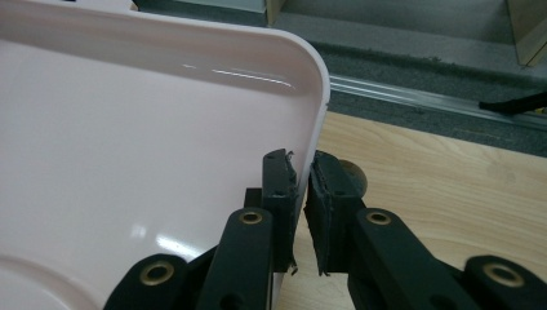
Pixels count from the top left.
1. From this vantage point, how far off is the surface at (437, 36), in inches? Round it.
50
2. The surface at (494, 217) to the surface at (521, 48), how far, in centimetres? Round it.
136
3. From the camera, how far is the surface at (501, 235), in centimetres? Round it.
24
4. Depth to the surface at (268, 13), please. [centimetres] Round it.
135
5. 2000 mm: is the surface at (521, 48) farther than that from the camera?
no
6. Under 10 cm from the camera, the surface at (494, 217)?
no
